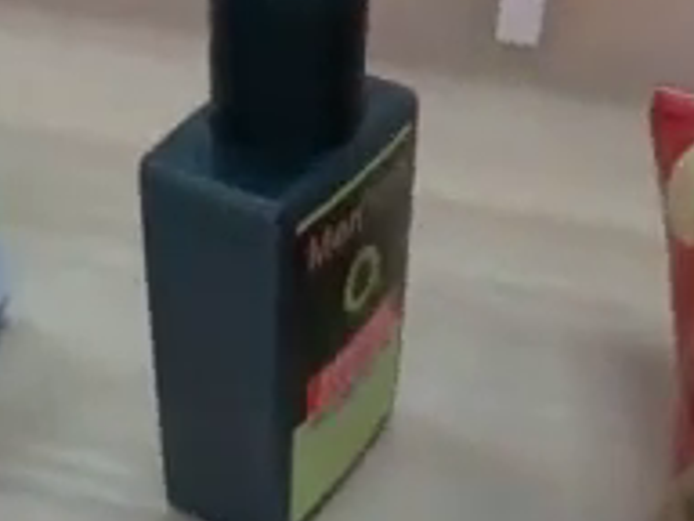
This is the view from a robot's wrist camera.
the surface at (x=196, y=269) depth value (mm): 242
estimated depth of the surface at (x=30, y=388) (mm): 332
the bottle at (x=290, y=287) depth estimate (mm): 238
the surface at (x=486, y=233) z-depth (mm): 394
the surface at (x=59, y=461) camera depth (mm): 312
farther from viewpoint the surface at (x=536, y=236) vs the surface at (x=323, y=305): surface at (x=536, y=236)
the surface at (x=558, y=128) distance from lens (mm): 444
